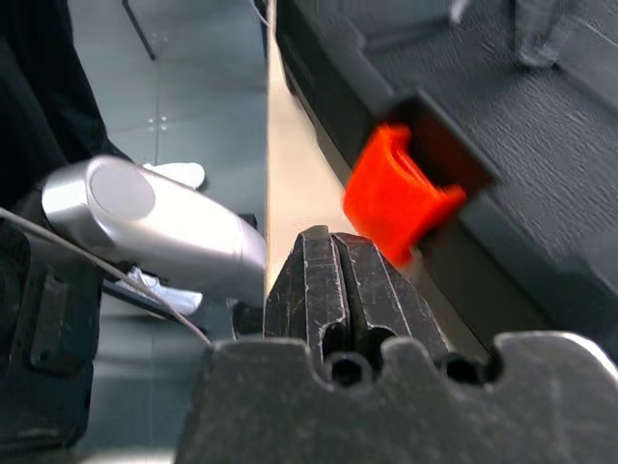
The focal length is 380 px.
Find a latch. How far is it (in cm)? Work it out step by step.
Location: (393, 194)
Edge pixels: (359, 158), (433, 227)
Size in pixels = √((433 - 359)² + (227 - 158)²) = 101 px
Physical size ≈ 3.0 cm
Distance from the camera = focal length × physical size / size in pixels = 380 × 3.0 / 101 = 11.3 cm
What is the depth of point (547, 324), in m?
0.083
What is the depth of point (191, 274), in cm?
37.6
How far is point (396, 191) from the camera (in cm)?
10.8
